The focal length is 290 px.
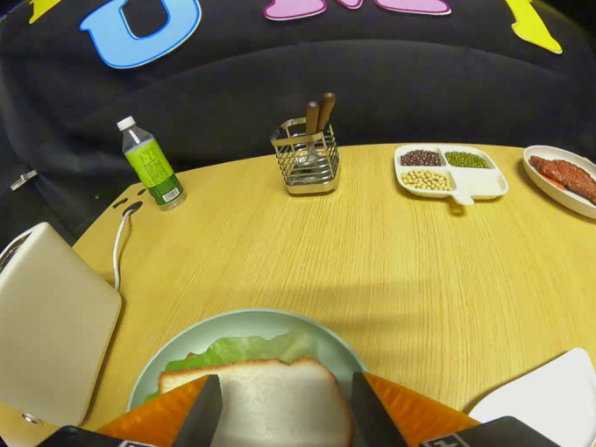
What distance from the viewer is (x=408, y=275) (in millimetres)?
253

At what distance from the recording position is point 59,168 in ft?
2.24

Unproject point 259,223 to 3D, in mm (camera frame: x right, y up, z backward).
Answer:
(-52, 0, -389)

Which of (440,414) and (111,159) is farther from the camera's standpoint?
(111,159)

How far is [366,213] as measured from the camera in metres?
0.36

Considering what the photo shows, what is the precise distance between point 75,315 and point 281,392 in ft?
0.73

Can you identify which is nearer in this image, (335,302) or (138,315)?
(335,302)

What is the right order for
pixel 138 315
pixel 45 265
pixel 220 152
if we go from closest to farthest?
pixel 45 265
pixel 138 315
pixel 220 152

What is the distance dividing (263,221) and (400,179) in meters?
0.20

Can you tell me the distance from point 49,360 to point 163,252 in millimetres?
248

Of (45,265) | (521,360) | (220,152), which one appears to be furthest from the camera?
(220,152)

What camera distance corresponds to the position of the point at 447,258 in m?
0.26

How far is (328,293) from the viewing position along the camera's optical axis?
10.12 inches

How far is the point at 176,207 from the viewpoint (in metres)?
0.52

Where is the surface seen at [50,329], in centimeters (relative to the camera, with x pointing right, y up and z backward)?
(-22.6, -9.9, -17.0)

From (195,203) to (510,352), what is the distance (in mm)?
522

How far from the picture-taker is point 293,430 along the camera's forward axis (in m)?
0.12

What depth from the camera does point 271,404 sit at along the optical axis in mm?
138

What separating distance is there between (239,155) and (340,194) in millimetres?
331

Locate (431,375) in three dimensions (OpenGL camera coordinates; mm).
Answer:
(101, -122, -165)

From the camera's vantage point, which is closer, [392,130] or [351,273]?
[351,273]

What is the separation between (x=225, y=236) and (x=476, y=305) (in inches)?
12.42

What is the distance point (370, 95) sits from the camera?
0.50 meters
